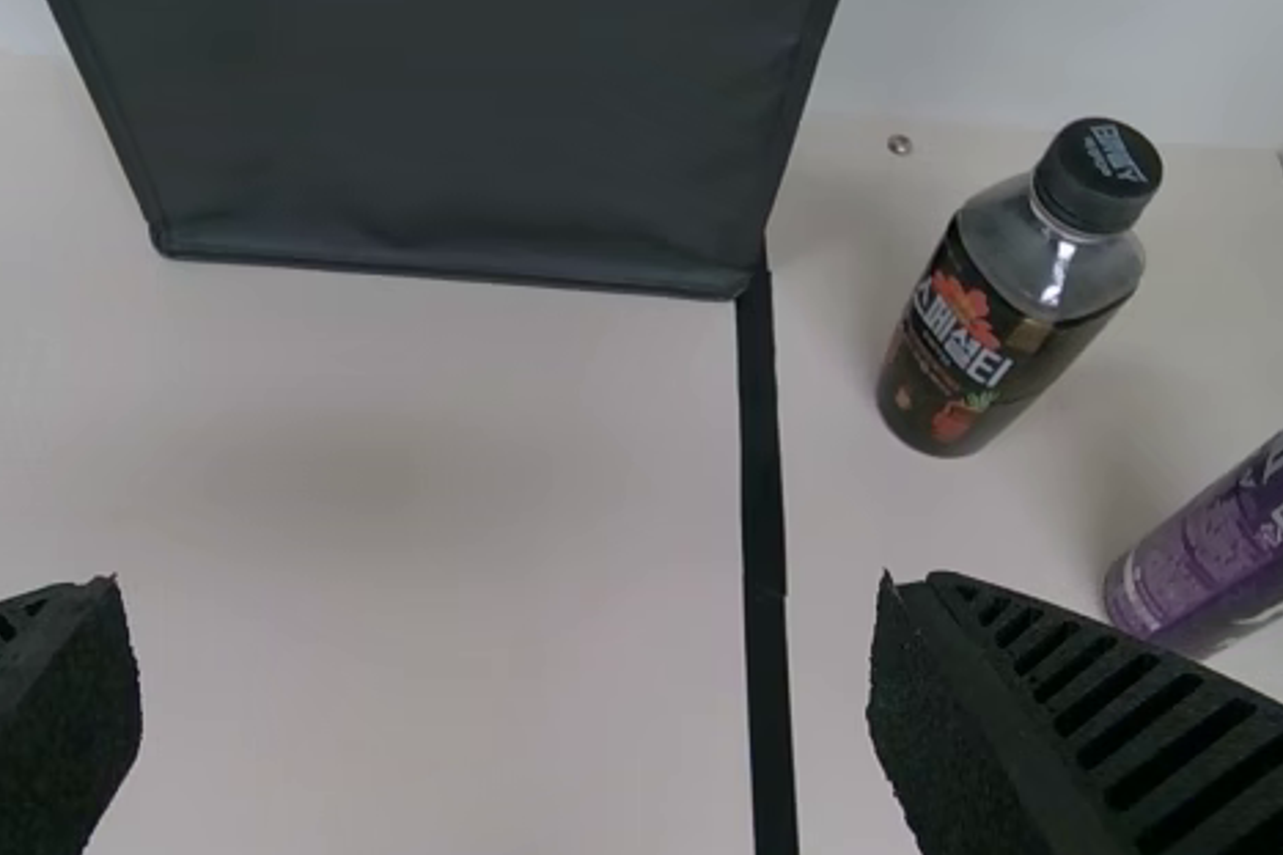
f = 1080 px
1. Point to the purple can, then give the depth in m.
column 1267, row 526, 0.384 m
